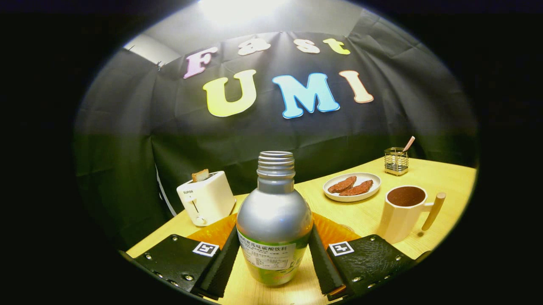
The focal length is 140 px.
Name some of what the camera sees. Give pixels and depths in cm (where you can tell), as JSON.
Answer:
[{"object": "cream cup", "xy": [403, 211]}, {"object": "orange coaster", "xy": [214, 232], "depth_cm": 9.1}, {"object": "plate", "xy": [335, 196], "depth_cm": 33.8}, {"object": "white toaster", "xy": [205, 198], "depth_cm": 32.6}, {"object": "bottle", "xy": [274, 224], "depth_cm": 8.5}, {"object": "wire holder", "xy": [396, 161]}]

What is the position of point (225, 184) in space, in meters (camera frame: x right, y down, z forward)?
(-0.172, 0.107, 0.451)

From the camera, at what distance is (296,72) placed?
65.6 cm

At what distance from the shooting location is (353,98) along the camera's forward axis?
0.675m

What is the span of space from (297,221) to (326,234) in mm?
29

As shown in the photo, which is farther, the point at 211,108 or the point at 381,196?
the point at 211,108

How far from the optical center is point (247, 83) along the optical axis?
648 mm

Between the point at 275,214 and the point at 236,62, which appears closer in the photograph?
the point at 275,214

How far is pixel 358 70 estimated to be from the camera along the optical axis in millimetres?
671

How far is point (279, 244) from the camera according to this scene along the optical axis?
0.270ft

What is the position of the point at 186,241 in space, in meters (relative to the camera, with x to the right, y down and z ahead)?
(-0.061, 0.067, 0.063)

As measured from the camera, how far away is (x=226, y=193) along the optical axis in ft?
1.430

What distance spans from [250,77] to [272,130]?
383 millimetres

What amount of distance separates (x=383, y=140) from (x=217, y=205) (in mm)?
976

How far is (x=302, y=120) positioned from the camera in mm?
665

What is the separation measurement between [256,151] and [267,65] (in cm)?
59.9

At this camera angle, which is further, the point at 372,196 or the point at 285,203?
the point at 372,196

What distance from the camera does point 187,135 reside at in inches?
25.48
